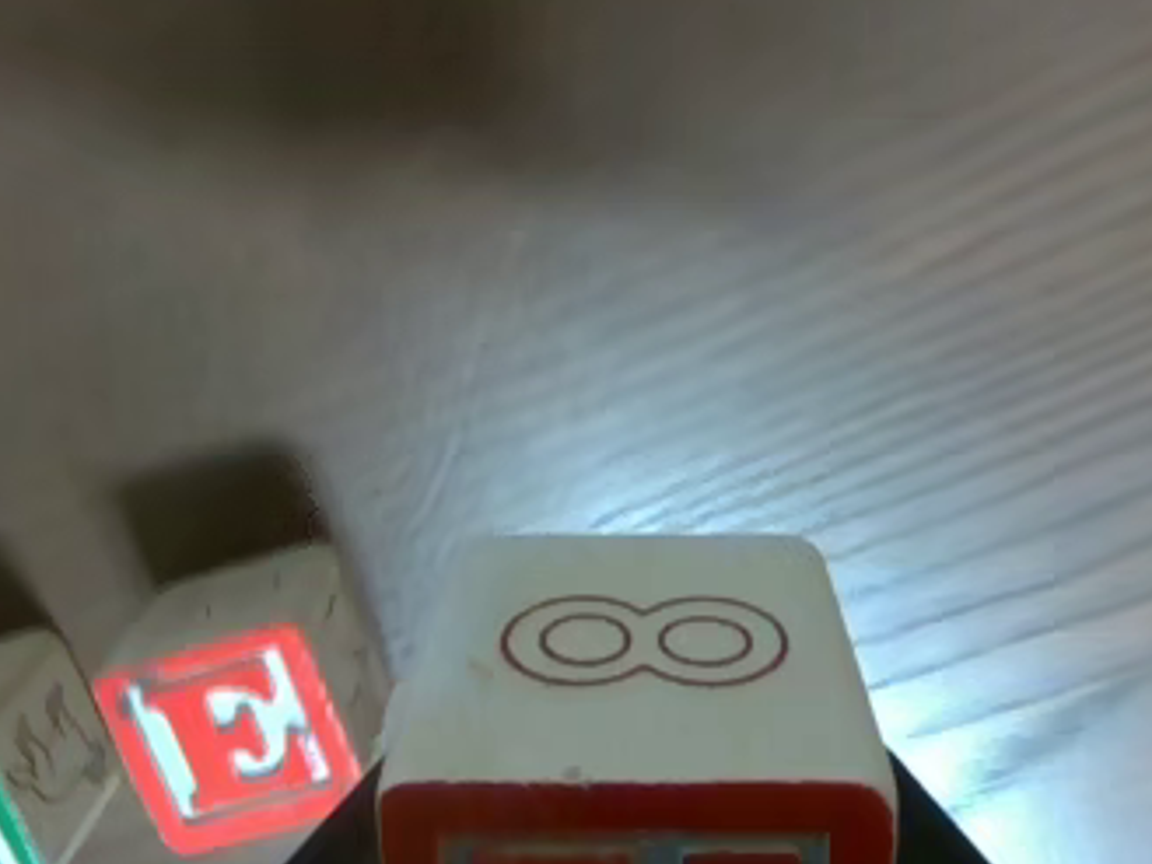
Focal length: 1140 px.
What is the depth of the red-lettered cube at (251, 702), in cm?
15.9
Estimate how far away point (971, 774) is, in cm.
19.8
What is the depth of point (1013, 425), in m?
0.182
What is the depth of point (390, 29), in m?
0.161
